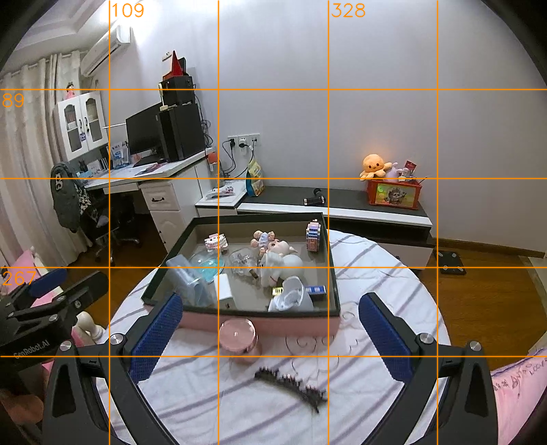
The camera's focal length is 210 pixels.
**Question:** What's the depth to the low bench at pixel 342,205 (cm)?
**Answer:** About 118.2 centimeters.

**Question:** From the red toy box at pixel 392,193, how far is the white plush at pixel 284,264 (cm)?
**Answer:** About 106.1 centimeters.

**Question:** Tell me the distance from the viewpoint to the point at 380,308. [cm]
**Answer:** About 8.4 centimeters.

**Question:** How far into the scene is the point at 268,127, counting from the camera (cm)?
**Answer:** About 131.1 centimeters.

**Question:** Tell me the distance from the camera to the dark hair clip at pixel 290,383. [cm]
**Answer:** About 18.9 centimeters.

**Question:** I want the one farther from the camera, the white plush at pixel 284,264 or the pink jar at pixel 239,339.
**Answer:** The white plush.

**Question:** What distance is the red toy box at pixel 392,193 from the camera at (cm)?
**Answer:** About 109.1 centimeters.

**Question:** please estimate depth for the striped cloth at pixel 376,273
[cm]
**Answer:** About 32.6 centimeters.

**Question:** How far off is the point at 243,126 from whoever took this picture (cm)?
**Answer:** About 134.9 centimeters.

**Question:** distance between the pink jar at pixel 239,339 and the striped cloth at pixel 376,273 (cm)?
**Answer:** About 25.0 centimeters.

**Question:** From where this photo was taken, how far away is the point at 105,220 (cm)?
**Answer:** About 139.6 centimeters.

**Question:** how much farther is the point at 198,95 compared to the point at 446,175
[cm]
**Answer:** About 21.7 centimeters.

